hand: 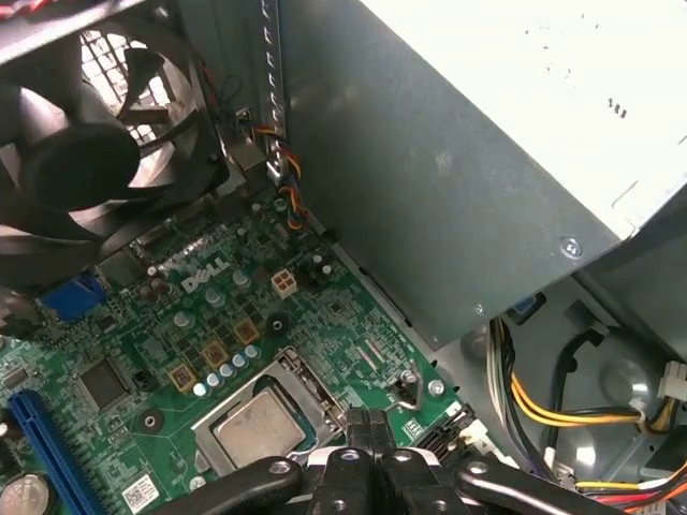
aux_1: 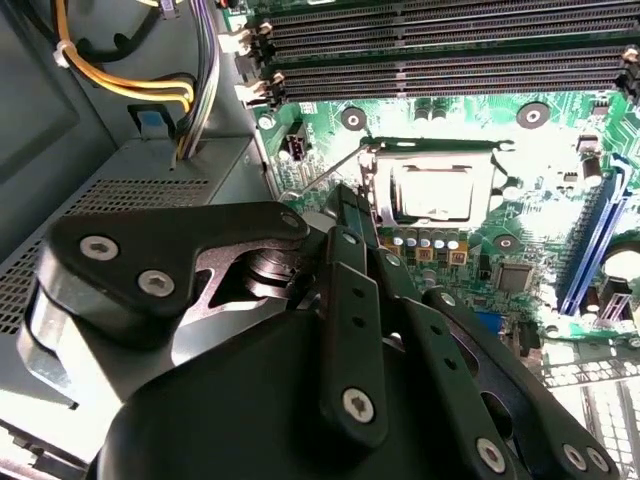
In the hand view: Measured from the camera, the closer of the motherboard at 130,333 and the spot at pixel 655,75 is the spot at pixel 655,75.
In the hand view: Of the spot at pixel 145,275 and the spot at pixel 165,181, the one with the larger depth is the spot at pixel 145,275.
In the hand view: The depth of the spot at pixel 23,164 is 12.2cm.
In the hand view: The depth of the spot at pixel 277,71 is 17.6cm.
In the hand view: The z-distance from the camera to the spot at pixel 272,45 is 16.7cm.
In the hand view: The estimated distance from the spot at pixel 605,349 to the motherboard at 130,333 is 25.8cm.
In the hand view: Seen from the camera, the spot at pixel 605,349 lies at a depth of 23.9cm.
